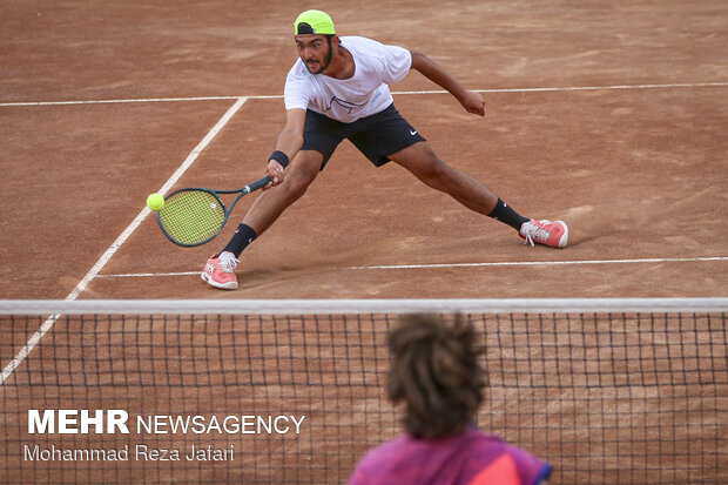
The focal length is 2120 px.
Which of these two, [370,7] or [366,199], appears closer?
[366,199]

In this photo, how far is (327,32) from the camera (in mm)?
13516

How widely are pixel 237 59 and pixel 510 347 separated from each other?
55.5 feet

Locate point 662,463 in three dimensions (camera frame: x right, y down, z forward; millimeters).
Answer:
(1348, 996, 9539)

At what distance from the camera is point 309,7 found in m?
35.9

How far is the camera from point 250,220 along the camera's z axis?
46.8 ft

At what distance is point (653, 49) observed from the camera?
89.2ft

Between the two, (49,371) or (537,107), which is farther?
(537,107)

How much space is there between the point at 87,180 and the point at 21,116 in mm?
4469

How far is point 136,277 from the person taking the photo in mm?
14680

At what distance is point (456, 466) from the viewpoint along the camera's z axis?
5.06 m

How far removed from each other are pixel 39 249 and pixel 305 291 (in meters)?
3.05

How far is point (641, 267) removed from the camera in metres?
14.3

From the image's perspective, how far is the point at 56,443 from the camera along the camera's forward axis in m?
10.2

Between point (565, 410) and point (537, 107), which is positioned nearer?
point (565, 410)

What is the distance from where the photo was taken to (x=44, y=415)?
416 inches

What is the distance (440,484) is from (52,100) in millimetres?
20122

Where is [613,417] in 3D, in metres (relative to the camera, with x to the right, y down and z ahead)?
(1.21, 0.85, 10.25)

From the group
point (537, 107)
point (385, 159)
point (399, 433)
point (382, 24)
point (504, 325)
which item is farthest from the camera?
point (382, 24)

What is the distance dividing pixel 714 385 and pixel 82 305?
3.57m

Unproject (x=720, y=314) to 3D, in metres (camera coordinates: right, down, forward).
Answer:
(2.09, 0.42, 12.37)

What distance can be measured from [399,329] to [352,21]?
92.0 feet

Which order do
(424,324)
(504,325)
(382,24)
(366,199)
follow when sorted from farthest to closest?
(382,24), (366,199), (504,325), (424,324)
